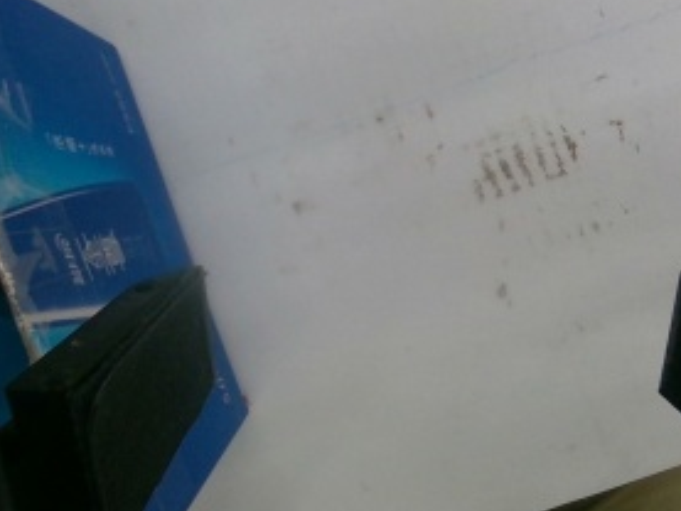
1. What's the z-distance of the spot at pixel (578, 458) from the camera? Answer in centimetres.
Maybe 36.0 centimetres.
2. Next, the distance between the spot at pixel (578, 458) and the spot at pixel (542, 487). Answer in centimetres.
Around 3.3 centimetres, point to point.
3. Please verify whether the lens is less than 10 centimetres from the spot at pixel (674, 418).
nope
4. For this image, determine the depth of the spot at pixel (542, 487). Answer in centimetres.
36.3 centimetres, roughly.
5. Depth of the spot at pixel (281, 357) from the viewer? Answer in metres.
Looks like 0.357 metres.
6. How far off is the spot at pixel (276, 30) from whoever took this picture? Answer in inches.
Roughly 13.1 inches.
